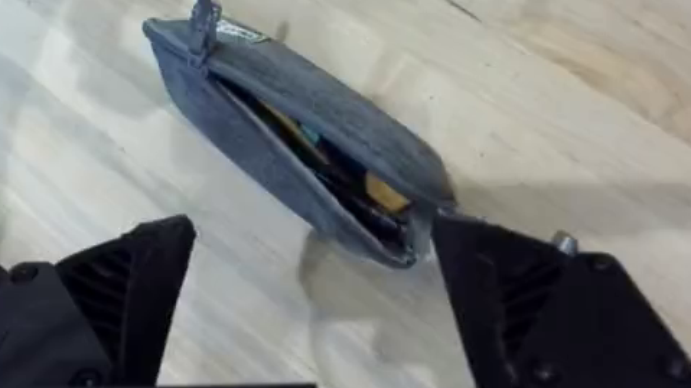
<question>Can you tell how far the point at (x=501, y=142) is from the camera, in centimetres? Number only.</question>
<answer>36.6</answer>
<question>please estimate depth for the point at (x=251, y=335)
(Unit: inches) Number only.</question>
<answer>15.7</answer>
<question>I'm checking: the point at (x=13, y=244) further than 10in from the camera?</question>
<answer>yep</answer>
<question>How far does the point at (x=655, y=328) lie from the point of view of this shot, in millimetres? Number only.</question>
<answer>124</answer>
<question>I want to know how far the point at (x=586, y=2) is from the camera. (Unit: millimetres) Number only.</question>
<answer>357</answer>
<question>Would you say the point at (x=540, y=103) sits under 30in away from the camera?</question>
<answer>yep</answer>
